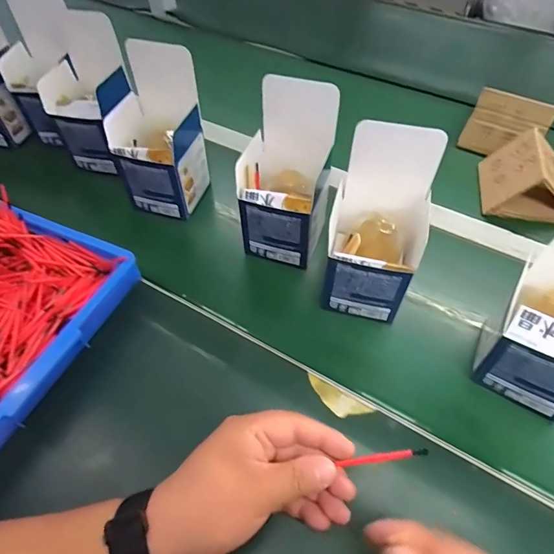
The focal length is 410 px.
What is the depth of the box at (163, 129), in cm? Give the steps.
Edges: (141, 39), (165, 216)
Actual size: about 22.3 cm
Size in the image = sqrt((165 - 141)^2 + (216 - 39)^2) = 179 px
Depth = focal length * actual size / size in the image = 410 * 22.3 / 179 = 51.1 cm
